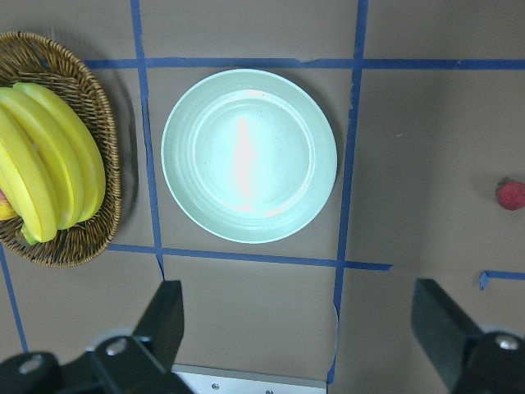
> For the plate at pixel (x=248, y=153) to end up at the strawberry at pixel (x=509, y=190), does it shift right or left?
Right.
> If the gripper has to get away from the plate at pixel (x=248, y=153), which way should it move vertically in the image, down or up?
Down.
